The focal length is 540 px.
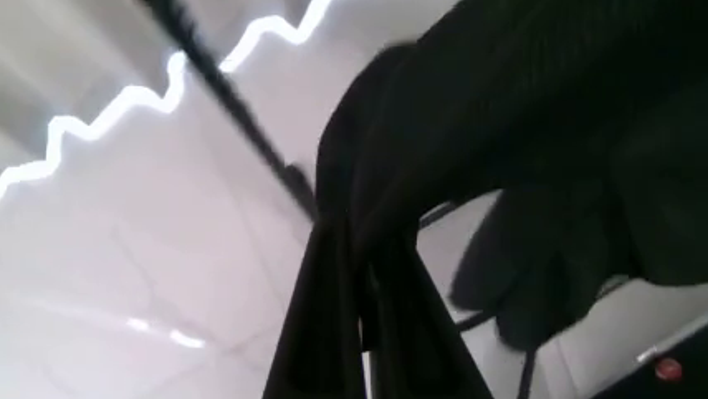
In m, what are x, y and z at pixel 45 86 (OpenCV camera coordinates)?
(-0.687, -0.252, 1.165)

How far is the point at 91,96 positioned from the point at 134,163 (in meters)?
0.181

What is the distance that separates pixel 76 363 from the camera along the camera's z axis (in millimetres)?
1136

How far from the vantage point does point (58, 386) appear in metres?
1.119

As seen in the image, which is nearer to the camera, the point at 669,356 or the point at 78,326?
the point at 669,356

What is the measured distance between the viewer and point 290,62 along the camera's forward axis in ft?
4.406

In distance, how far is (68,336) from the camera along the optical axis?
1.161m

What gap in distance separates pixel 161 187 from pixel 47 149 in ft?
1.089

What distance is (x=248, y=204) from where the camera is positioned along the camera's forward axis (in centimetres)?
123.0

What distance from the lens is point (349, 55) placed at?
4.374ft

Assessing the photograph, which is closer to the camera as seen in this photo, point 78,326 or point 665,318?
point 665,318

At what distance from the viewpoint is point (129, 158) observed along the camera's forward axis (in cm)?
130.2

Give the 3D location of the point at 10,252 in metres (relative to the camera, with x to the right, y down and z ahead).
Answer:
(-0.843, 0.128, 1.249)

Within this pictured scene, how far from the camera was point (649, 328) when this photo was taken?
77.0cm

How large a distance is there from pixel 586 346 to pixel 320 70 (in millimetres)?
862

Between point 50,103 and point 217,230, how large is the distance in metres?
0.489

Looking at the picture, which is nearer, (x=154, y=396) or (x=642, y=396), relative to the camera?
(x=642, y=396)

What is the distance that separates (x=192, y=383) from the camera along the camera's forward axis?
1.090 meters

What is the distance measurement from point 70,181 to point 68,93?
22.2cm

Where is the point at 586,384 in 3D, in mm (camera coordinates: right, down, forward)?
(318, 255, 752)

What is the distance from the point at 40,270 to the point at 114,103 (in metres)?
0.445
